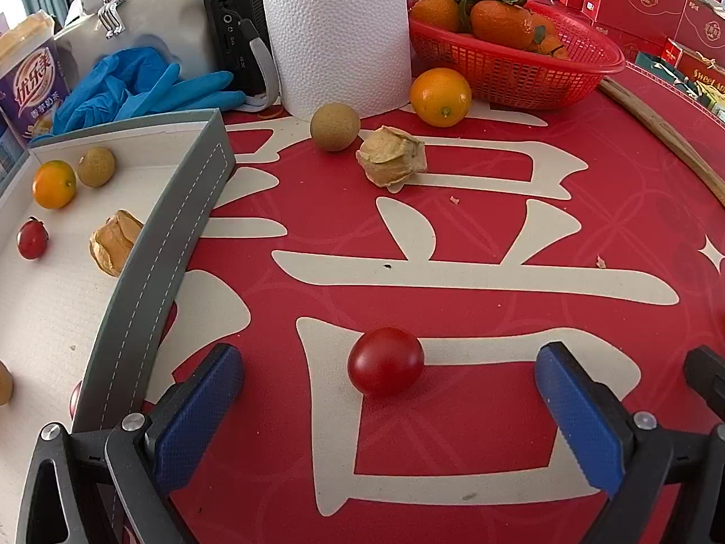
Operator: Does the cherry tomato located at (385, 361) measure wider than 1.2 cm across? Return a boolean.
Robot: true
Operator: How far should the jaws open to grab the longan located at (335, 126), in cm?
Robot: 2.6 cm
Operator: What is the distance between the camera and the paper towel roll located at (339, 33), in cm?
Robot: 14.8 cm
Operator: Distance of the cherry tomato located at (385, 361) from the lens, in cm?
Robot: 9.5 cm
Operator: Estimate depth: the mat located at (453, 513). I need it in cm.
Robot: 8.2 cm
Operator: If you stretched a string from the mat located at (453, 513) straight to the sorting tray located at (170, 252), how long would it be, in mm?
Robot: 139 mm
